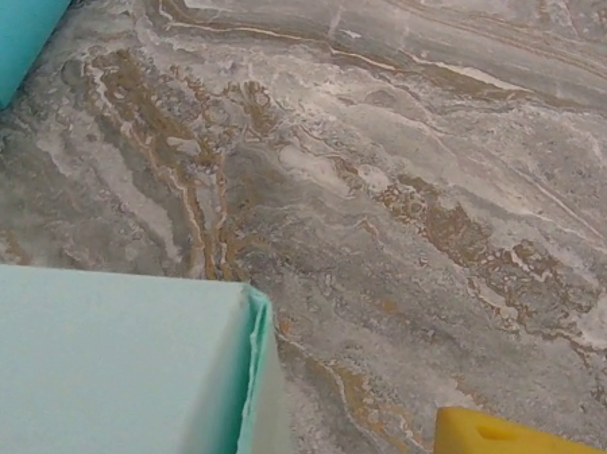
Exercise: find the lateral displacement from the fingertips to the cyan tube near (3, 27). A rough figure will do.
left 14 centimeters
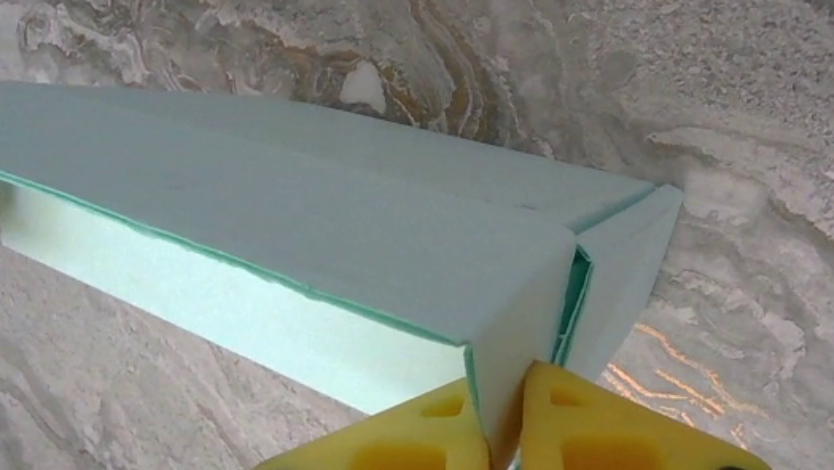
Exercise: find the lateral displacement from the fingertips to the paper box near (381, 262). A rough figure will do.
left 2 centimeters
